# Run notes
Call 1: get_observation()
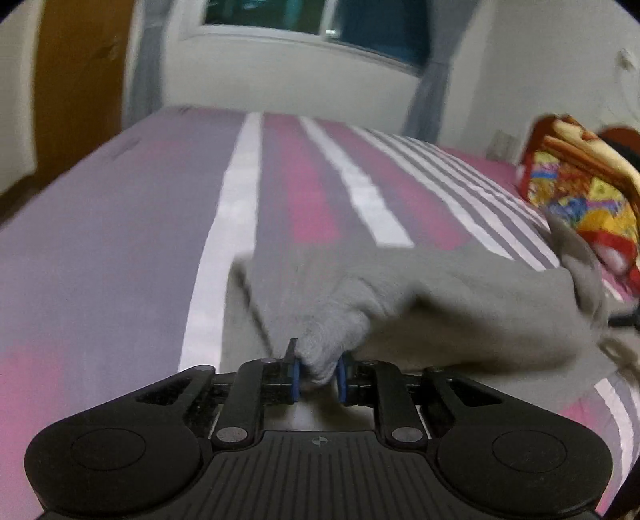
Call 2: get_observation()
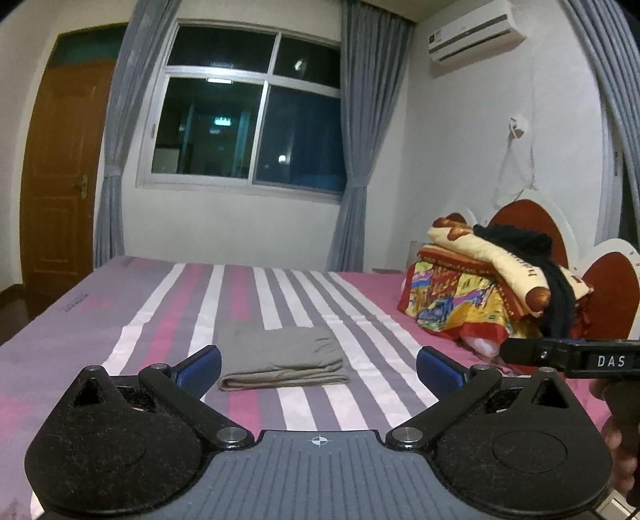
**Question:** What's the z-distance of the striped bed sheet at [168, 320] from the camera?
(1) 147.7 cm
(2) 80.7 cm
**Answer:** (2) 80.7 cm

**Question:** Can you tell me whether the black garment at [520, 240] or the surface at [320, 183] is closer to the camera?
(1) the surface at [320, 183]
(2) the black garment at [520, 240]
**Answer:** (2) the black garment at [520, 240]

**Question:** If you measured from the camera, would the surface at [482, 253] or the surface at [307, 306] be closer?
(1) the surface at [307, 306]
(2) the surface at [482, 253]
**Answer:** (2) the surface at [482, 253]

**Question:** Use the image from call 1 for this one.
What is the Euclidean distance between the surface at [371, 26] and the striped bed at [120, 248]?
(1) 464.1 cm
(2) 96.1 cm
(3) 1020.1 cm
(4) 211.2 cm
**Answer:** (4) 211.2 cm

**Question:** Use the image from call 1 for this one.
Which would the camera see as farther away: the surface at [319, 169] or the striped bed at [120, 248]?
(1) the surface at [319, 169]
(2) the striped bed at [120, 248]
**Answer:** (1) the surface at [319, 169]

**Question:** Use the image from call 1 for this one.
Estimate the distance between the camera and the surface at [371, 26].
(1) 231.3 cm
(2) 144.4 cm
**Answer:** (2) 144.4 cm

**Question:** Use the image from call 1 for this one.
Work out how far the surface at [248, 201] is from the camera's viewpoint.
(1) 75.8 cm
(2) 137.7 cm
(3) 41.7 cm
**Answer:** (3) 41.7 cm

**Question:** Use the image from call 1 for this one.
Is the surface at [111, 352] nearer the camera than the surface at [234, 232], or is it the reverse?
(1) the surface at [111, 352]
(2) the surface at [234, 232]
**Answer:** (1) the surface at [111, 352]

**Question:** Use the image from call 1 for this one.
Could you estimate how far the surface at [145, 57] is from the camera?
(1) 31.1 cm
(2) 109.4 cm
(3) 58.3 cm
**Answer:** (2) 109.4 cm

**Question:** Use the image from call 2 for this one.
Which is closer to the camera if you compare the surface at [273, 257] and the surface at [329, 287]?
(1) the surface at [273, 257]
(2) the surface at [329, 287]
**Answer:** (2) the surface at [329, 287]

